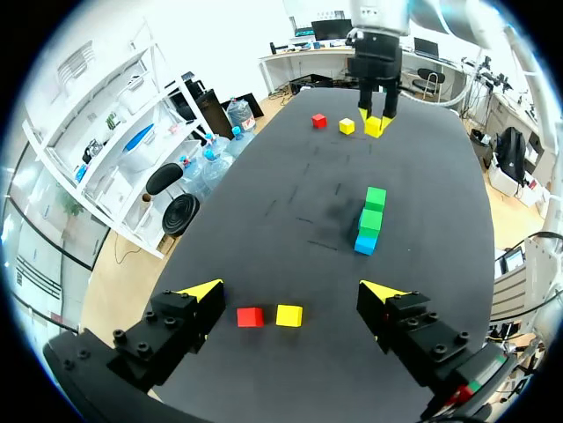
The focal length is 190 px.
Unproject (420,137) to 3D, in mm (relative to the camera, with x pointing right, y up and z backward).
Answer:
(363, 217, -390)

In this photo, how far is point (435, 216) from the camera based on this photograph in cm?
27.5

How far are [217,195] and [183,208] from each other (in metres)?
0.802

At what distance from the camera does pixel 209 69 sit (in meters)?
1.546

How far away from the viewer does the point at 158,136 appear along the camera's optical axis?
1.024 m

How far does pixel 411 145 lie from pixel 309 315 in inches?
17.95

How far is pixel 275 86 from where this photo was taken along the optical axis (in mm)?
2569

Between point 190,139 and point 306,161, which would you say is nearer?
point 306,161

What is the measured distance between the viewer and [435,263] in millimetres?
234

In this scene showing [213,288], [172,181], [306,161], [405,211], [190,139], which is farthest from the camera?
[190,139]

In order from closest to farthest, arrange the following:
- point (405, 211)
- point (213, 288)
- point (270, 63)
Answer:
point (213, 288)
point (405, 211)
point (270, 63)

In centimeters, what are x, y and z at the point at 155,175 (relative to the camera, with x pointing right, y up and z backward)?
(-85.4, 25.2, -92.8)

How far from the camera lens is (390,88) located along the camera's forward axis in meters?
0.223

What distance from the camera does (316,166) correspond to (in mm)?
407

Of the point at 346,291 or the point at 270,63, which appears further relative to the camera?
the point at 270,63

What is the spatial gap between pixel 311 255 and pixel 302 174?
18.8 cm

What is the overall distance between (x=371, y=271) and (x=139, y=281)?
1938 mm

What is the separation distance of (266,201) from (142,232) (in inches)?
52.76

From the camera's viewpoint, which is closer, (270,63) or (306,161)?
(306,161)

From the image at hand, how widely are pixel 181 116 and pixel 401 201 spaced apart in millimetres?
1962

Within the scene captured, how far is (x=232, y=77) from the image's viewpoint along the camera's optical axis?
1.873m

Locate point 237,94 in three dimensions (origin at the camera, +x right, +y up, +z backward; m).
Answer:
(-0.723, 1.647, -2.065)

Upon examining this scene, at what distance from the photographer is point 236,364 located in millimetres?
223
